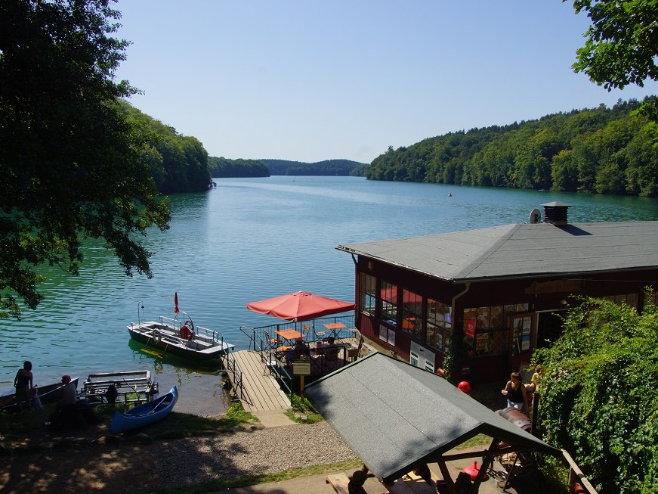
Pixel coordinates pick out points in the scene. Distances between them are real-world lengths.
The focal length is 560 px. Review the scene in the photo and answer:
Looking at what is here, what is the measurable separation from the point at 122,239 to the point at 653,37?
13.3 meters

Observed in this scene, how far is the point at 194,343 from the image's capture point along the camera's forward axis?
24349 mm

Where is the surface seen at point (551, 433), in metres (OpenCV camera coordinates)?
(3.81, 3.18, 9.63)

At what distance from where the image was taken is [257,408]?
16033 mm

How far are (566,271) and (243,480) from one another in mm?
10819

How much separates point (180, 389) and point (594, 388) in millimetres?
16047

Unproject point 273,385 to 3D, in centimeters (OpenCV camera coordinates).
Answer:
(-178, 444, 1787)

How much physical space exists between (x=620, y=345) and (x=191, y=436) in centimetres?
893

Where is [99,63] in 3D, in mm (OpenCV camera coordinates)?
(-5399, -4314, 12968)

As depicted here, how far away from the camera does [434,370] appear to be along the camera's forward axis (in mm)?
16312

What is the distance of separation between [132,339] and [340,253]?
27459mm

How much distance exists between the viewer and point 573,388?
928 centimetres

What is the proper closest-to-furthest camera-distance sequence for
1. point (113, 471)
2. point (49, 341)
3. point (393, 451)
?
point (393, 451)
point (113, 471)
point (49, 341)

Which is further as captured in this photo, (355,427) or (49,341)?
(49,341)

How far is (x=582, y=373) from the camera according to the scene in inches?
351

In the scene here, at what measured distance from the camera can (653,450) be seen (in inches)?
273

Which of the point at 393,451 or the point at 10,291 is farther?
the point at 10,291

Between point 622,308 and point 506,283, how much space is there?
17.8ft

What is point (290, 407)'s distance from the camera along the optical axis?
15845mm

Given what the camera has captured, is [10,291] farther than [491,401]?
Yes

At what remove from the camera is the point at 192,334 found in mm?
25217

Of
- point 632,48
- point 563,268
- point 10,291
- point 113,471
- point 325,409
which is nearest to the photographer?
point 325,409

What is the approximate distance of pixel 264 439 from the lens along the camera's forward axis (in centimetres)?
1241
